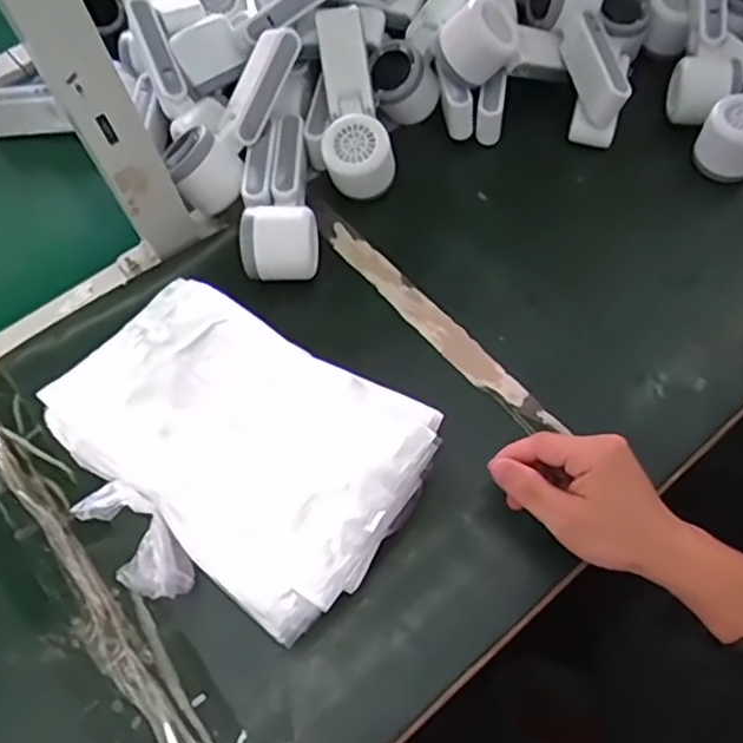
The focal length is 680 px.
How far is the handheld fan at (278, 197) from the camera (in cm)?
58.2
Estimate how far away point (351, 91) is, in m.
0.582
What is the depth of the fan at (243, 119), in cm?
57.8
